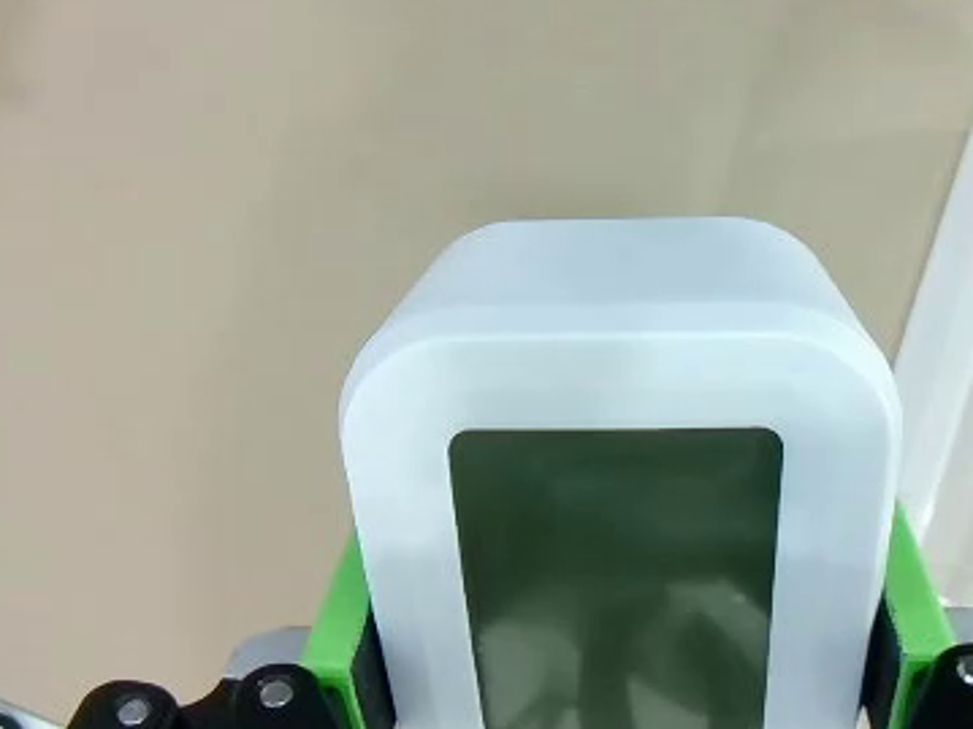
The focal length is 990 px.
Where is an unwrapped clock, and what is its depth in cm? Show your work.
Location: (622, 529)
Edge pixels: (364, 550), (887, 538)
Size in pixels = sqrt((887 - 364)^2 + (550 - 538)^2) = 523 px
True size ≈ 6.1 cm
Distance from the camera = focal length * true size / size in pixels = 990 * 6.1 / 523 = 11.5 cm
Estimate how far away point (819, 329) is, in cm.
10.1
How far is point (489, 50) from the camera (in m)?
0.49
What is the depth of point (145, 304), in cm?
44.9
